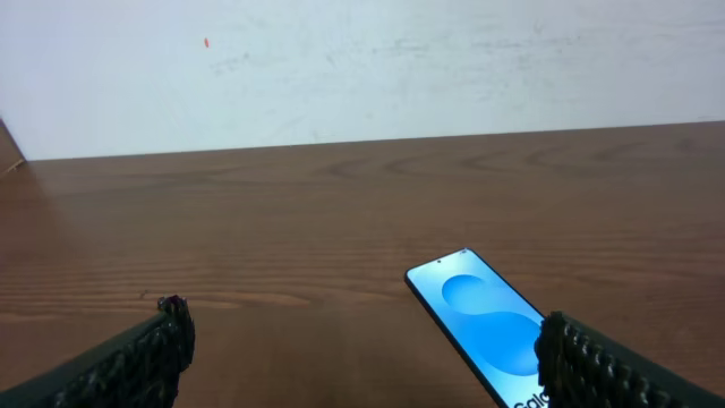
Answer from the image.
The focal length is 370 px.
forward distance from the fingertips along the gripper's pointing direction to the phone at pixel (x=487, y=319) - 14.8 cm
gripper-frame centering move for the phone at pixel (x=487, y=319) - 9.6 cm to the right, then 13.4 cm down
